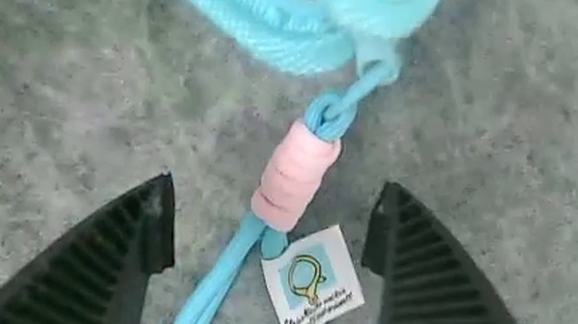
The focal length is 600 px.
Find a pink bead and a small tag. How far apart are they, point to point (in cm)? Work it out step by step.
Pink bead: pixel (297, 169), depth ≈ 16.3 cm
Small tag: pixel (311, 284), depth ≈ 19.4 cm
Difference across the image ≈ 4.1 cm
Depth difference = 19.4 − 16.3 = 3.1 cm
Distance = √(difference across the image² + depth difference²) = √(4.1² + 3.1²) = 5.1 cm
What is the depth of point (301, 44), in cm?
12.8
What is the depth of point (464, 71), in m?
0.198
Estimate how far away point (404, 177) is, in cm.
19.7
